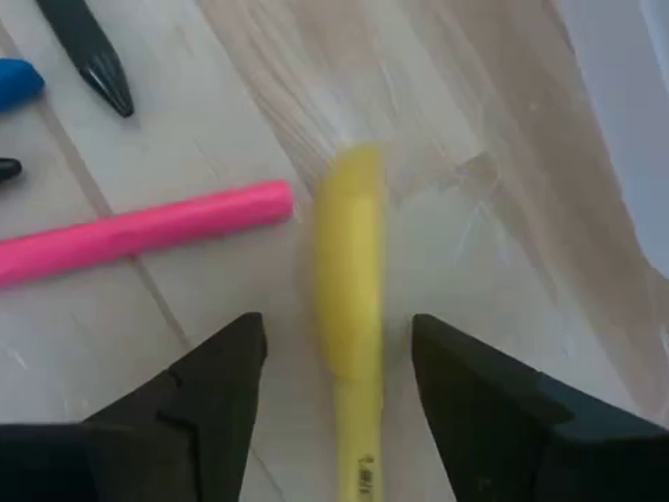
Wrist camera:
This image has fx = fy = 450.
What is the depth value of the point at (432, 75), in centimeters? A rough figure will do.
Estimated at 11 cm.
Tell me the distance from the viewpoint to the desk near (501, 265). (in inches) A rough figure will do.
Around 4 in.
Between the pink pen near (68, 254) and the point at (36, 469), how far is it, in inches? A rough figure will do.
About 3 in.
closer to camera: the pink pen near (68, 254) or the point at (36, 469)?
Should be the point at (36, 469).
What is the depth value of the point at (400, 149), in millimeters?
Close to 105 mm.
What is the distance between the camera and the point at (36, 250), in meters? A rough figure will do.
Roughly 0.09 m from the viewpoint.
